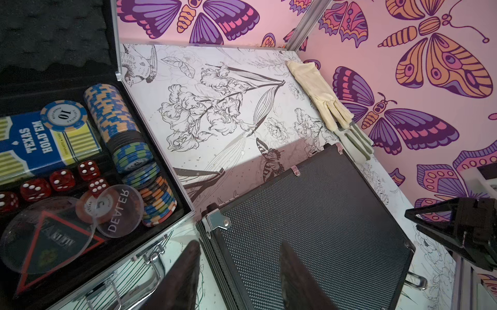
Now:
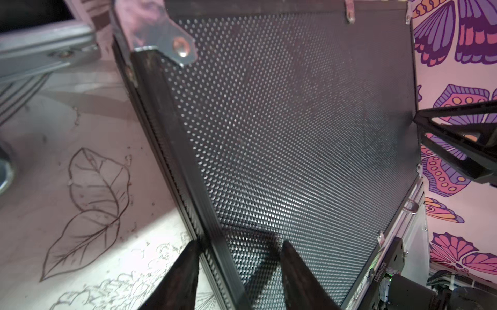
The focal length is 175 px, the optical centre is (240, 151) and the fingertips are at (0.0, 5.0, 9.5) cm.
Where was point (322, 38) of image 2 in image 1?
[286, 191]
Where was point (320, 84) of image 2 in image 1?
[295, 213]
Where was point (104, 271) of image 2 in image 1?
out of view
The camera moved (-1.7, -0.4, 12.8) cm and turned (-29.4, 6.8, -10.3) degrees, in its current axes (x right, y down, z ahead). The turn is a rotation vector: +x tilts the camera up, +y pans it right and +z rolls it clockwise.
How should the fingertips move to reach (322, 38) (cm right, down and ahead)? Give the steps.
Match in image 1: (286, 191)
Lens distortion: small, but non-square pixels can throw off triangulation
Depth ≈ 11.5 cm
Right of the camera ≈ 5.4 cm
Down from the camera ≈ -7.0 cm
From the fingertips = (right, down, depth) − fingertips = (5.4, -7.0, 11.5) − (0.0, 5.0, 9.5) = (5.4, -12.0, 2.0) cm
If I closed now, would that point be between the fingertips? no
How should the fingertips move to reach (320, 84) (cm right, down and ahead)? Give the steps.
Match in image 1: (295, 213)
Lens distortion: small
With the camera's turn undone = (295, 213) rotated by (29.4, -6.8, 10.3) degrees = (267, 127)
Shift in x = 267 − 320 = -53 px
Pixels from centre = 267 − 240 = 27 px
Depth = (focal length × move right − pixels from centre × move ahead) / shift = (175 × (-1.7) − 27 × 12.8) / (-53) = (-297.5 − 345.6) / (-53) = -643.1 / (-53) = 12.1 cm
Right of the camera ≈ 5.6 cm
Down from the camera ≈ -4.4 cm
From the fingertips = (right, down, depth) − fingertips = (5.6, -4.4, 12.1) − (0.0, 5.0, 9.5) = (5.6, -9.4, 2.6) cm
If I closed now, would that point be between the fingertips? no
